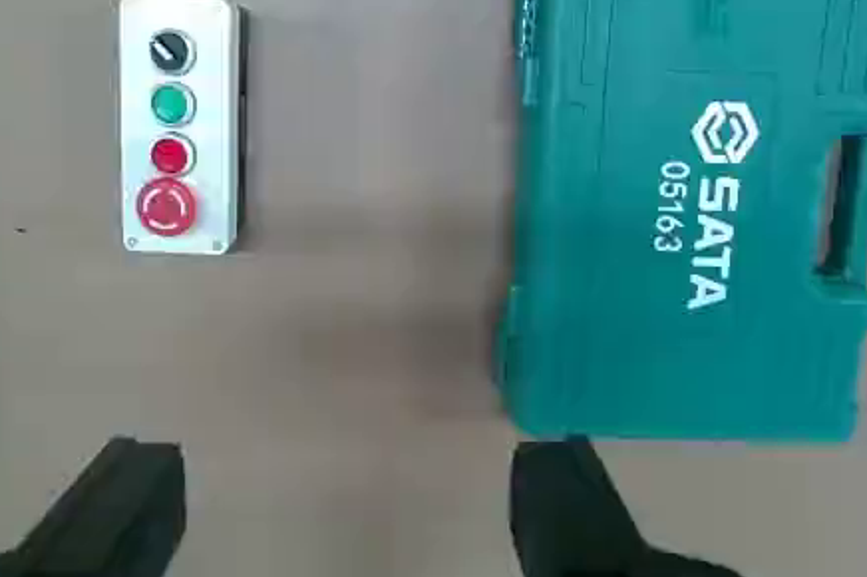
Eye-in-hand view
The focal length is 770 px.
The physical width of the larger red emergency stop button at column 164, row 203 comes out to 4 centimeters.
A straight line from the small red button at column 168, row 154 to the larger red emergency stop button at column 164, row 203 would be 3 centimeters long.
